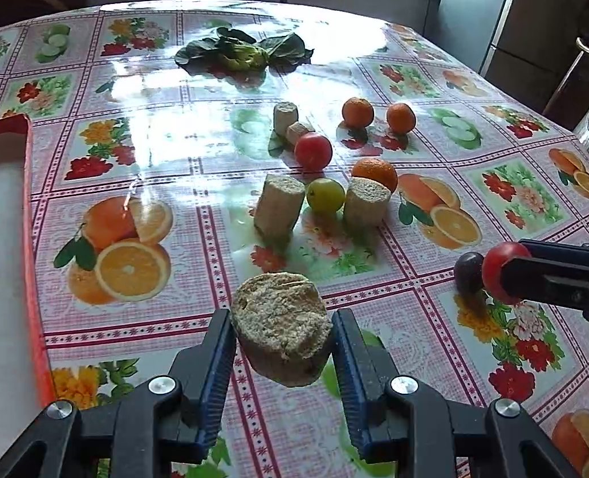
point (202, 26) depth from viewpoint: 44.1 centimetres
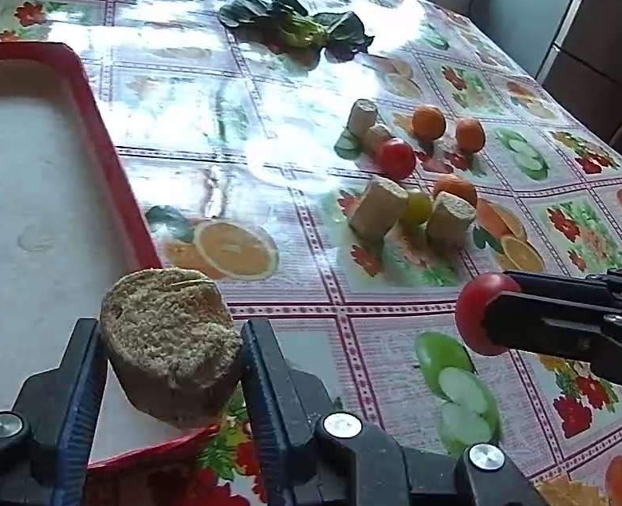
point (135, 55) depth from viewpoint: 38.1 centimetres
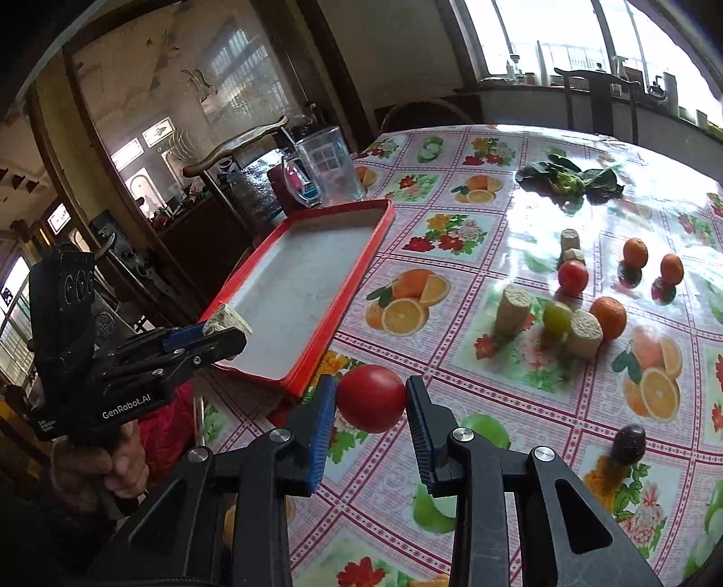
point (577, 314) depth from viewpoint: 16.6 centimetres
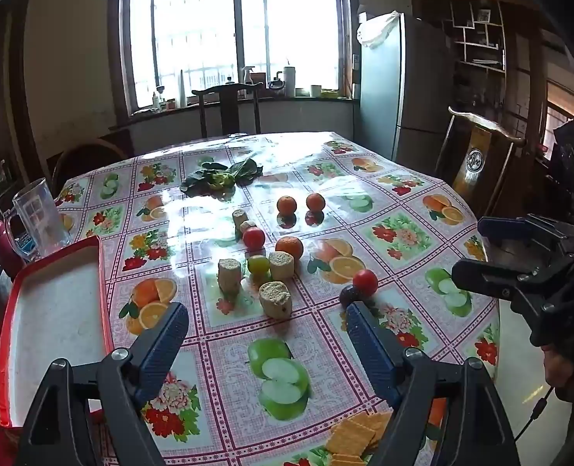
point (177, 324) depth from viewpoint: 9.7 centimetres
